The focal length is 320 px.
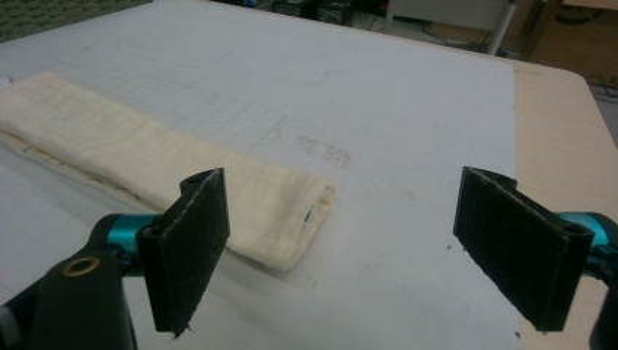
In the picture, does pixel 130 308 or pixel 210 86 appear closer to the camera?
pixel 130 308

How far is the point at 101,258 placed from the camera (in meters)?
0.061

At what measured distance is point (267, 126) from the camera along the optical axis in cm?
28.0

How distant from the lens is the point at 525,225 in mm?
73

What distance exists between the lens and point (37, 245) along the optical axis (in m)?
0.181

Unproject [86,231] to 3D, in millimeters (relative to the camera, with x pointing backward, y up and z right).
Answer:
(-189, -34, -134)

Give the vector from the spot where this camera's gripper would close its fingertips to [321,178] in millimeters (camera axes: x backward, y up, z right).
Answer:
(-87, 4, -1)

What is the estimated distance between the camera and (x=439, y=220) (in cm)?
20.8

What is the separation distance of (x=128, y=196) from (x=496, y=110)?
339 millimetres

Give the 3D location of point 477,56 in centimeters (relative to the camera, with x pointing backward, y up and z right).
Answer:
(-43.7, 16.4, 23.4)

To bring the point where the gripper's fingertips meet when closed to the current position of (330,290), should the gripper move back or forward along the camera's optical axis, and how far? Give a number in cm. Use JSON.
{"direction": "forward", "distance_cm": 5.6}

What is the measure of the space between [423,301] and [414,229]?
48 millimetres

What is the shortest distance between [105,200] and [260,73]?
21.2cm

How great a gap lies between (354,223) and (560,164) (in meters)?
0.206

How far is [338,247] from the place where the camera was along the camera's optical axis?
0.189m

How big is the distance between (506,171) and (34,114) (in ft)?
1.238

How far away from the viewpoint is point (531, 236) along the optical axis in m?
0.071

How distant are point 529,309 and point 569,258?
0.017 meters

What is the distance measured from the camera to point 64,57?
370 mm

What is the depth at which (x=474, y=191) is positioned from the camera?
0.091 metres

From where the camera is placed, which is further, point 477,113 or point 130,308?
point 477,113

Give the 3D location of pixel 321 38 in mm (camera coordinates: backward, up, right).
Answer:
(-448, 193, 18)

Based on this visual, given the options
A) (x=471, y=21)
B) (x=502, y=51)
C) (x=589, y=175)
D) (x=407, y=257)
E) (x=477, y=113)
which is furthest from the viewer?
(x=502, y=51)

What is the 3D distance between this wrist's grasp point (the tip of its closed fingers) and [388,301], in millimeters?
87

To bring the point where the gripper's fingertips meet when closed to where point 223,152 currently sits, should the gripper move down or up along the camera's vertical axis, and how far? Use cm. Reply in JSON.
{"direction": "up", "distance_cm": 2.2}

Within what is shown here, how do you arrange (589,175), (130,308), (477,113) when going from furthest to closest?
(477,113)
(589,175)
(130,308)

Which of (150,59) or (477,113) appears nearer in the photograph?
(477,113)
